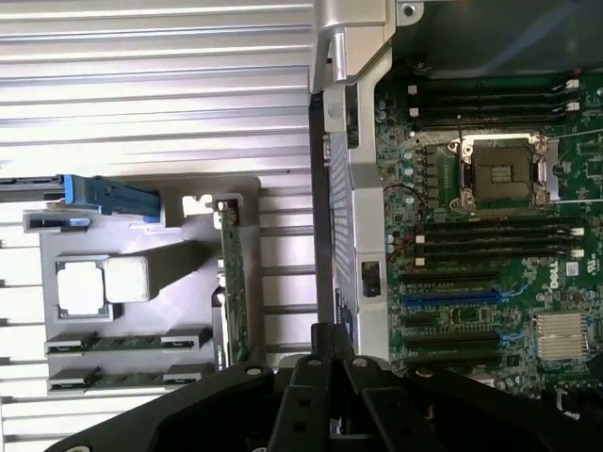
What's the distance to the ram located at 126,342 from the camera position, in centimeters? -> 35.5 cm.
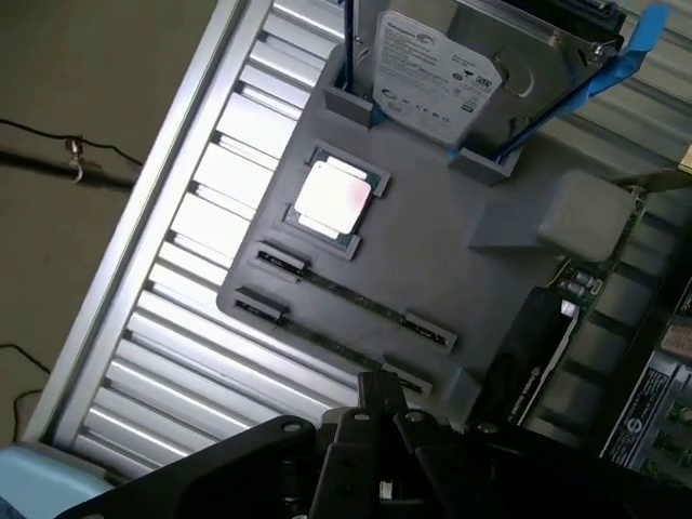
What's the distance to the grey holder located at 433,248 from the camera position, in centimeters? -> 29.6 cm.
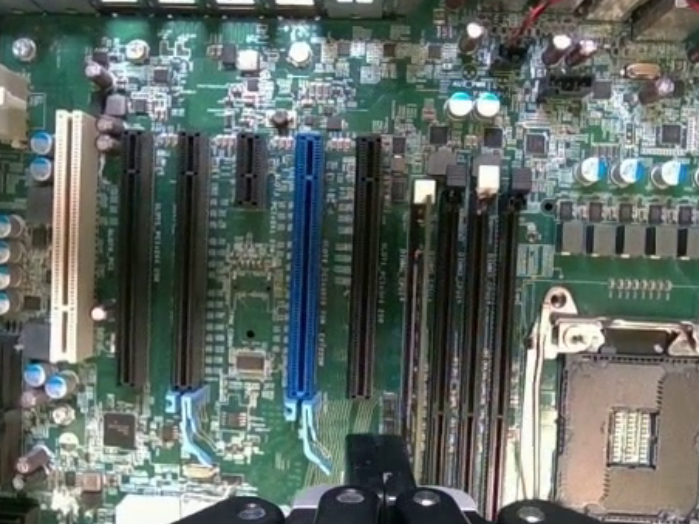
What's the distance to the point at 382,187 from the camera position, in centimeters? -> 21.5 cm.
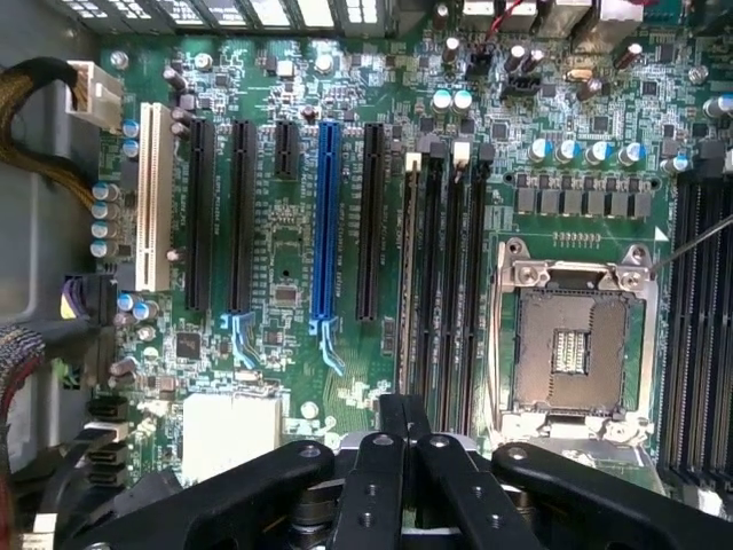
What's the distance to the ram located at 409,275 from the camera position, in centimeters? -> 21.1 cm.
